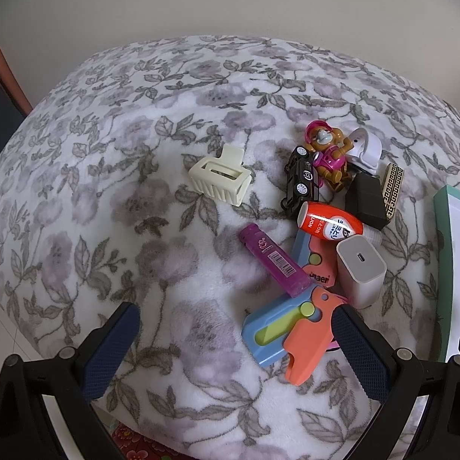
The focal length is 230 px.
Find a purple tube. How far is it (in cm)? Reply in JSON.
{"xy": [293, 279], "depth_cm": 15.5}
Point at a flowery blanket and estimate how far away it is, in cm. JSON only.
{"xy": [86, 216], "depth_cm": 23.2}
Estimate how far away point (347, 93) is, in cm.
27.3
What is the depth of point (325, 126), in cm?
21.6
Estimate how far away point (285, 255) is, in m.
0.171
